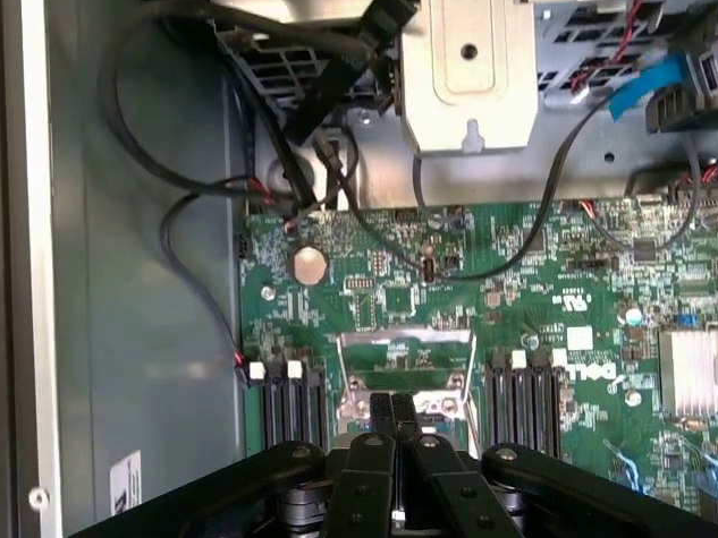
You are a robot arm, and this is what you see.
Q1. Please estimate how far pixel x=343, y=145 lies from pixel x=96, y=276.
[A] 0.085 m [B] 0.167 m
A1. [B] 0.167 m

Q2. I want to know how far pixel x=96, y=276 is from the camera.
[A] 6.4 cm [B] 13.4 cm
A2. [B] 13.4 cm

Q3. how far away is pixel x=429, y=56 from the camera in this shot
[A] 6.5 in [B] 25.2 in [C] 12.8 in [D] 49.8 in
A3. [A] 6.5 in

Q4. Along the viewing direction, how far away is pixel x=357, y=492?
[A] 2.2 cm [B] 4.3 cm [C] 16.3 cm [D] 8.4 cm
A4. [D] 8.4 cm

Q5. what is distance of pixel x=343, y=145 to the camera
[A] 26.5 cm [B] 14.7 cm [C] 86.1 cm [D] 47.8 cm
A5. [A] 26.5 cm

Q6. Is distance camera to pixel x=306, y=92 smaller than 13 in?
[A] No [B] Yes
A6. [B] Yes

